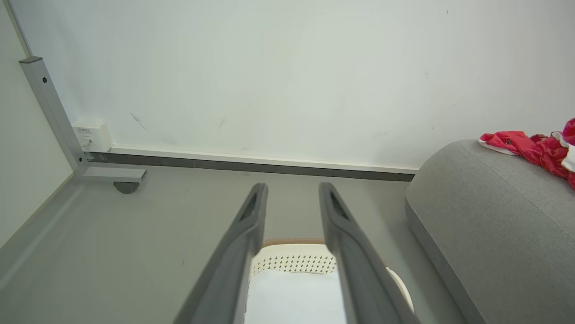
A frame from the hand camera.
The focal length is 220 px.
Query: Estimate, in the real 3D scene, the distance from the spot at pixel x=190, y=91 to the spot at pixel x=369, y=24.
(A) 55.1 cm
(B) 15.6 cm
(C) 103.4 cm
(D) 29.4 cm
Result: A
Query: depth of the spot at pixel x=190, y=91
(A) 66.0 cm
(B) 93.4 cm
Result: A
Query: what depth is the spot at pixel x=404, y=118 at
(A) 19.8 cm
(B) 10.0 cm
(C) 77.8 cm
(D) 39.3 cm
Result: C
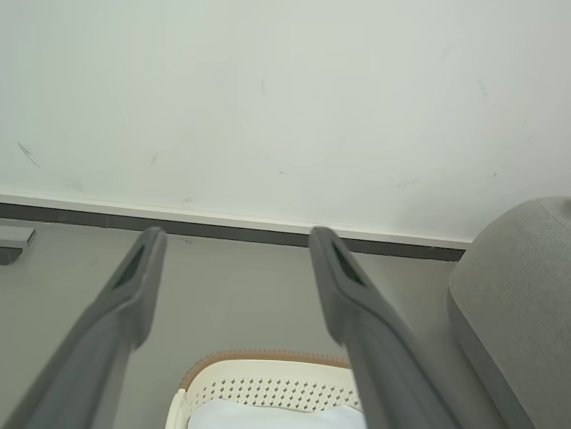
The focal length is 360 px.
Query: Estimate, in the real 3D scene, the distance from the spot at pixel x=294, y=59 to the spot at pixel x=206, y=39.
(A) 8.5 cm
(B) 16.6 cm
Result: B
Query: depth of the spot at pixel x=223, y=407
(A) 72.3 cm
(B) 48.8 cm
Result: B
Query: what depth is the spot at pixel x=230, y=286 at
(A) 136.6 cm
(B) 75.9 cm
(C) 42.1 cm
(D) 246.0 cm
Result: B
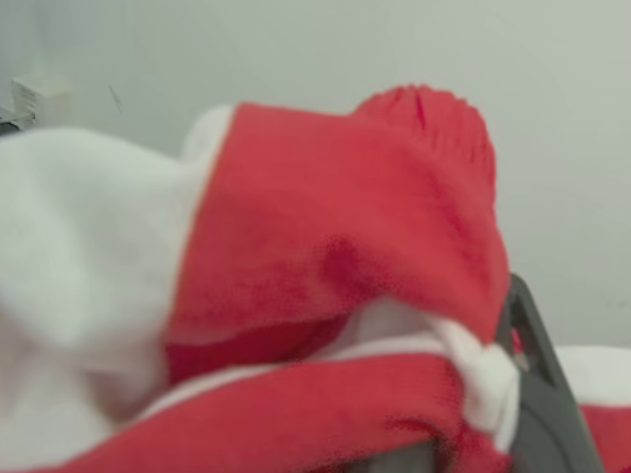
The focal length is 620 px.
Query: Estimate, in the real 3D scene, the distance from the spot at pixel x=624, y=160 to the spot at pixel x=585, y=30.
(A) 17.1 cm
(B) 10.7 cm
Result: B
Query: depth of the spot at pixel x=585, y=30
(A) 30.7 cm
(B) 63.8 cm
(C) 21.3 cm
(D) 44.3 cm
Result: D
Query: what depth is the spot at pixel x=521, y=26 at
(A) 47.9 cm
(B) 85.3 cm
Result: A
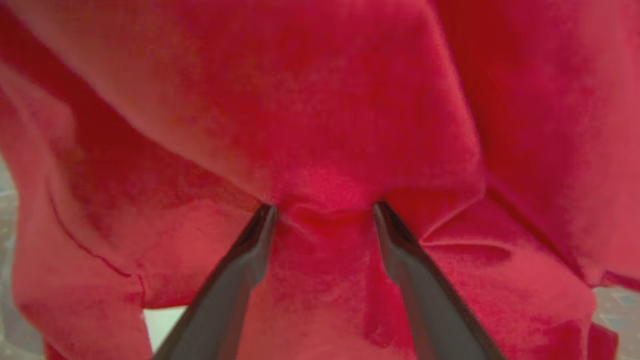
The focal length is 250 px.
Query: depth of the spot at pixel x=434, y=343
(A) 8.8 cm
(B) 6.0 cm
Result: B
